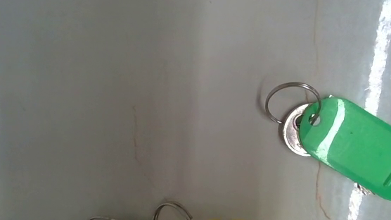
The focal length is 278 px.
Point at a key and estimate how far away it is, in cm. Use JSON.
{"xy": [364, 149], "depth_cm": 9.2}
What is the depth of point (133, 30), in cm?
9.5
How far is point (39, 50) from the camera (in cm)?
9.9
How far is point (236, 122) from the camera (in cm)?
9.8
